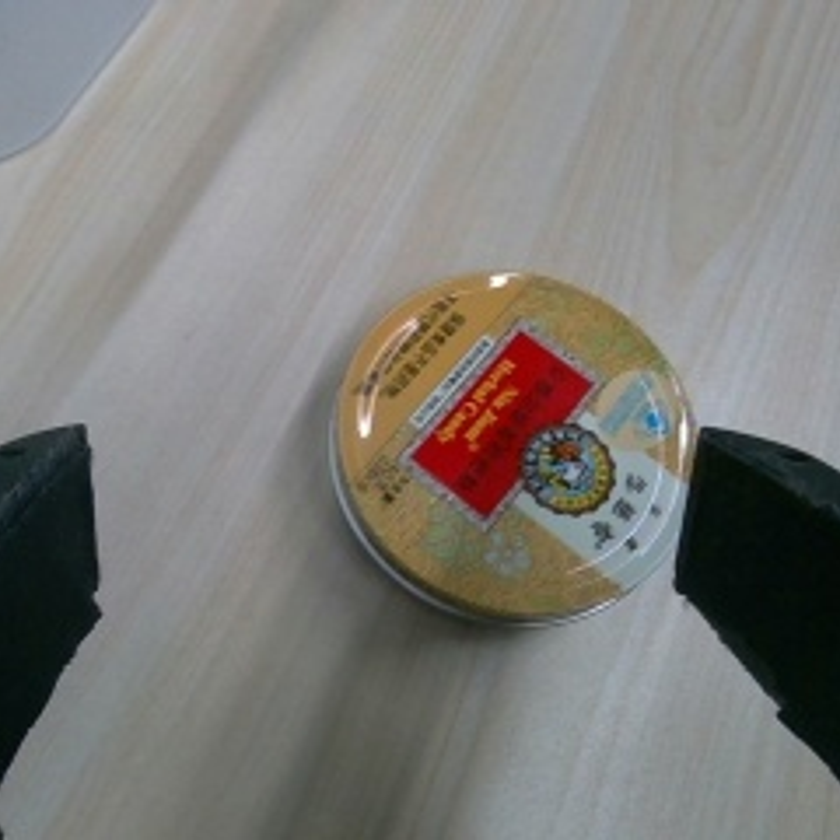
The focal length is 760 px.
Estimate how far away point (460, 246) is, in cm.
18.7
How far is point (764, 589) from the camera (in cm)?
8.1
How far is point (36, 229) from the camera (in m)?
0.185
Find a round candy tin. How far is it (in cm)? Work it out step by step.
Location: (516, 418)
Endpoints: (512, 274), (512, 621)
Size in pixels = 621 - 274 = 347 px
Physical size ≈ 7.0 cm
Depth = focal length × physical size / size in pixels = 760 × 7.0 / 347 = 15.3 cm
